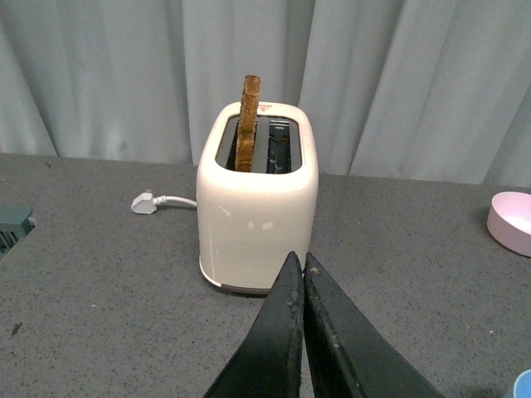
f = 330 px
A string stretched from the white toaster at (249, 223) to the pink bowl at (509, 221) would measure 39.4 centimeters.
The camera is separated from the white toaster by 32.8 centimeters.
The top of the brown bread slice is 23.0 centimeters above the tabletop.
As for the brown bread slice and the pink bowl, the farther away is the pink bowl.
